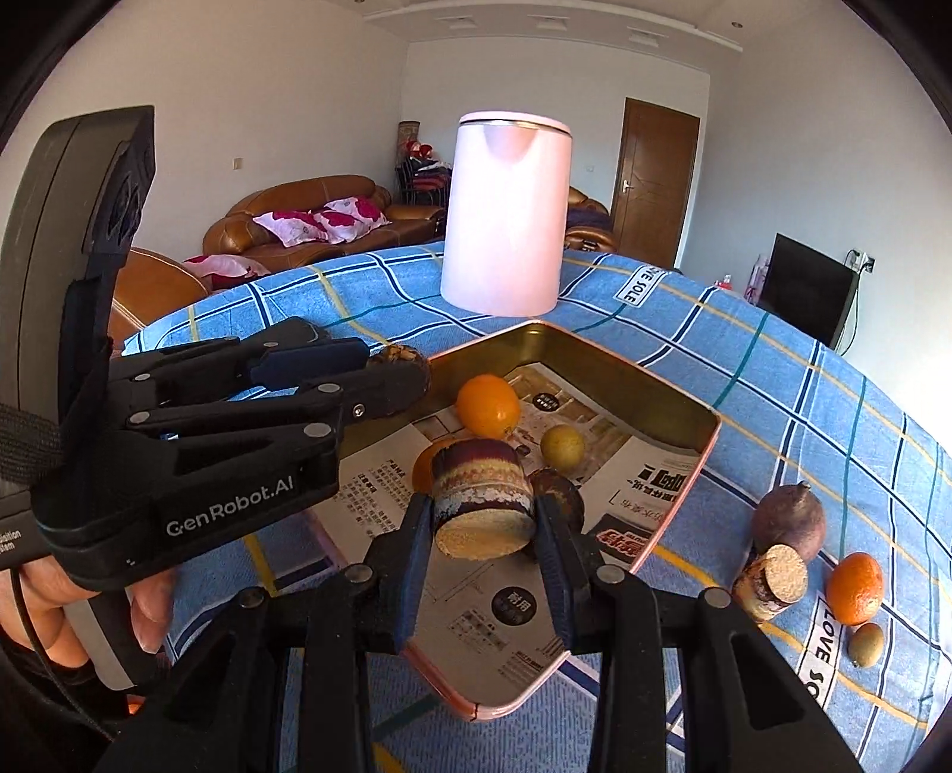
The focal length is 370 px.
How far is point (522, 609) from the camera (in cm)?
13.7
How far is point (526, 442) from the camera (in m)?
0.222
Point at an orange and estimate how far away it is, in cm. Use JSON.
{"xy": [487, 404], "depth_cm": 20.2}
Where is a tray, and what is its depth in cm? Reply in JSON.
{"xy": [451, 645], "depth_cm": 12.2}
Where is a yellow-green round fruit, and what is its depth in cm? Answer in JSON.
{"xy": [563, 444], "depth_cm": 19.1}
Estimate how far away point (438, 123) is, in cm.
329.0
